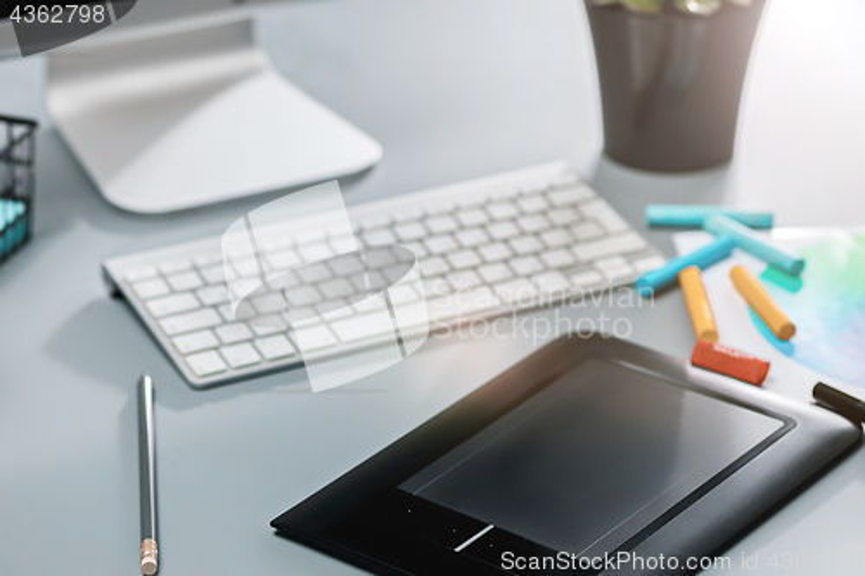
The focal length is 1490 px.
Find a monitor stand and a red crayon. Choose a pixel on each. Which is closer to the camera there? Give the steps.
Monitor stand: at (194, 120), depth ≈ 95.0 cm
Red crayon: at (729, 362), depth ≈ 72.4 cm
Compare the depths: 72.4 < 95.0
Closer: red crayon
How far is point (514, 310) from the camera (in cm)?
78.3
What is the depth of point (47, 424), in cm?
71.4
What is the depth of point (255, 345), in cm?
74.6
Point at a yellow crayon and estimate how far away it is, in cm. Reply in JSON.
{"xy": [698, 305], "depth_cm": 77.4}
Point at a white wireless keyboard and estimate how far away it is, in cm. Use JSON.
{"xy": [445, 241], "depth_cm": 82.6}
